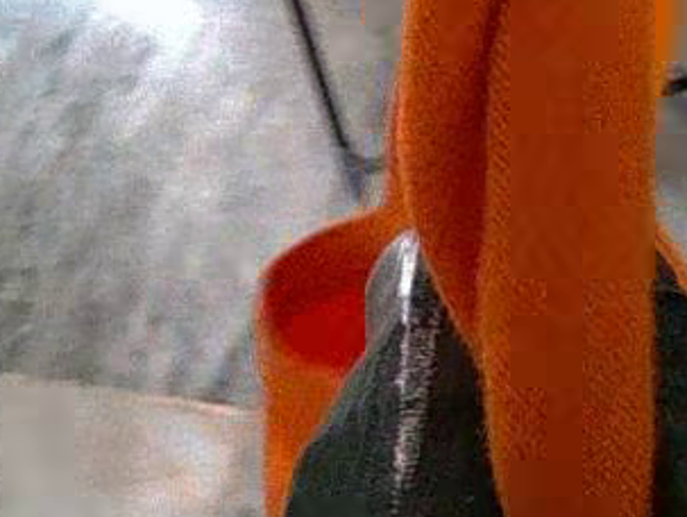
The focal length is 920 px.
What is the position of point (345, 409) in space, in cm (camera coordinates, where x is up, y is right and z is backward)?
(-1.1, 0.0, -6.6)

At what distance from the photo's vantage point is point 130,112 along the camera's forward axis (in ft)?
4.296

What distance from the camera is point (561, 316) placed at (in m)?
0.056

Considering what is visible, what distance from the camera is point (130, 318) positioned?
3.560 feet

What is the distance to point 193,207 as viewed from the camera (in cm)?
116.7

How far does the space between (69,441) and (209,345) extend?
0.173 meters

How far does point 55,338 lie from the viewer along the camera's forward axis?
1.097 m

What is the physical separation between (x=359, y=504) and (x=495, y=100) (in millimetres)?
27

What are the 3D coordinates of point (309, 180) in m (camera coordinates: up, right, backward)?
(0.096, -0.040, -1.140)

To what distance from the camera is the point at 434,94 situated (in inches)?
2.35

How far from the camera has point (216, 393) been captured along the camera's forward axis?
3.251 feet

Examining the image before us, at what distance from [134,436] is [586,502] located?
0.975 m

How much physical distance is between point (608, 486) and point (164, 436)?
3.146 ft

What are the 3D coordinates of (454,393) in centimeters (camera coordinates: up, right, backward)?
(-0.9, 0.8, -6.4)

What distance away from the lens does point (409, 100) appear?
0.201 feet

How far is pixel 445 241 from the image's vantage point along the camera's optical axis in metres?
0.062

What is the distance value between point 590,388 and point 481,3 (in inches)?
0.99
